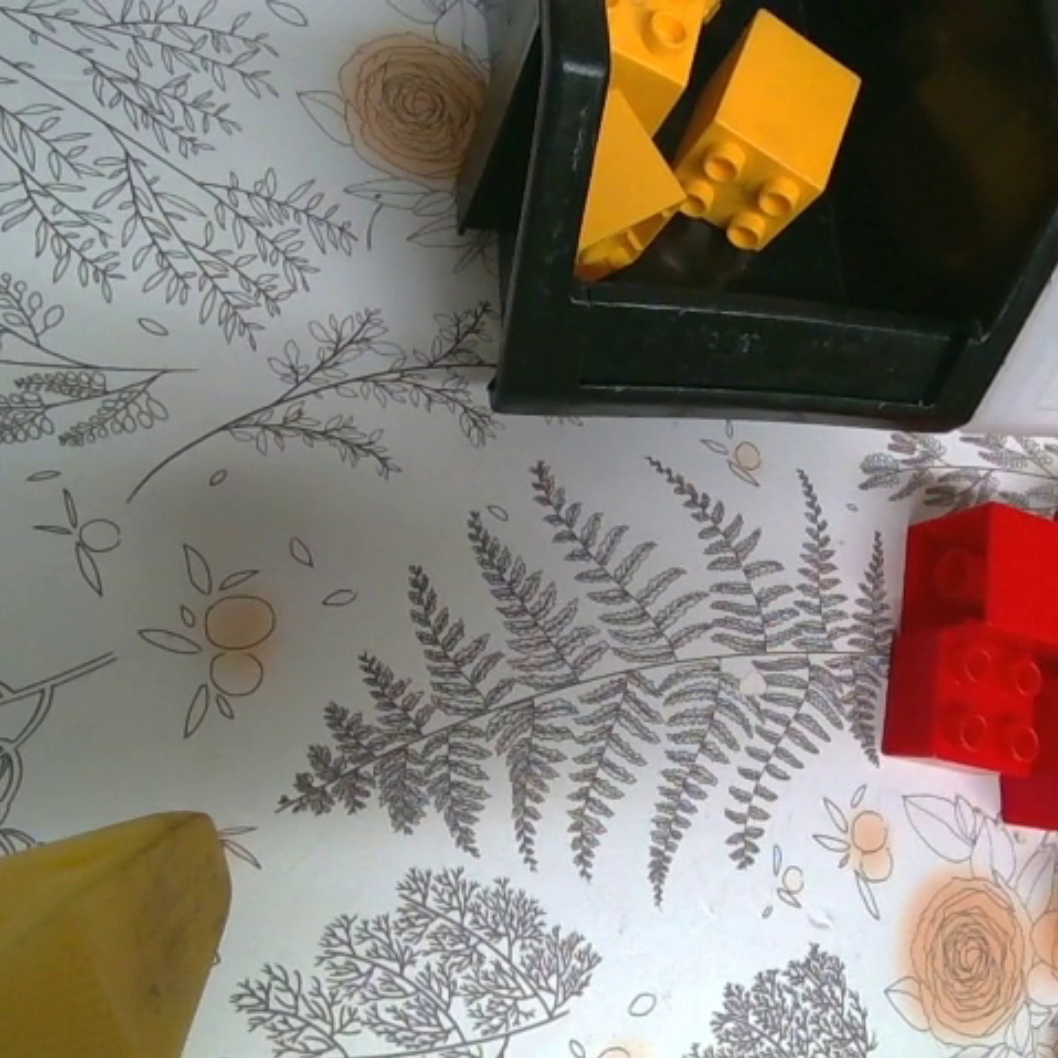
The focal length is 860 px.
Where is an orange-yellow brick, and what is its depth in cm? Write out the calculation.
Position in the image: (767, 127)
Edges: (710, 220), (822, 51)
Size in the image = sqrt((822 - 710)^2 + (220 - 51)^2) = 203 px
Actual size ≈ 4.8 cm
Distance from the camera = focal length * actual size / size in the image = 860 * 4.8 / 203 = 20.3 cm
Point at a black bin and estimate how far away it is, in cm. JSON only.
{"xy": [674, 347], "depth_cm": 17.5}
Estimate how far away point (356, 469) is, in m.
0.185
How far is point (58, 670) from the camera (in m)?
0.157
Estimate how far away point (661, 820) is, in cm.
19.6
